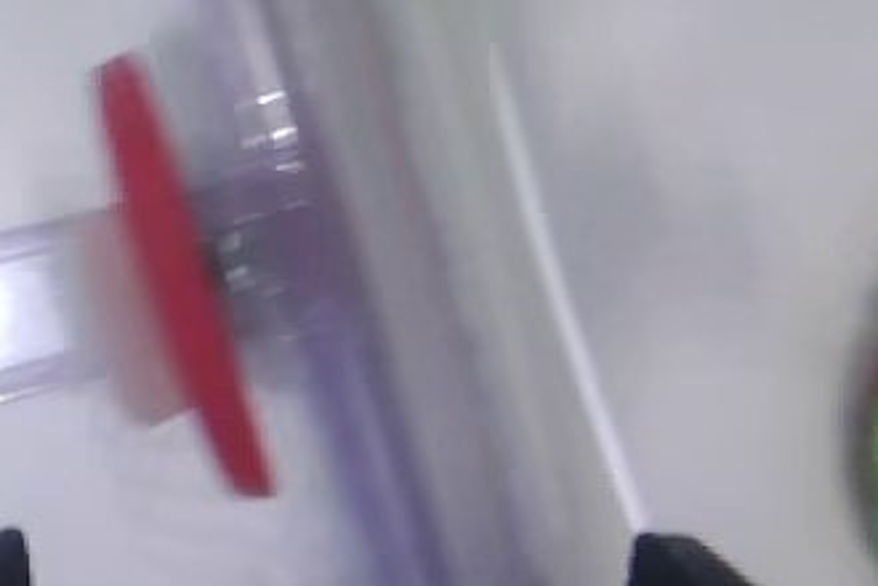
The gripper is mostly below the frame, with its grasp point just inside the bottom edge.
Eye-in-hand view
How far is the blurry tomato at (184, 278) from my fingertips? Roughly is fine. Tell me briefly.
3 inches.
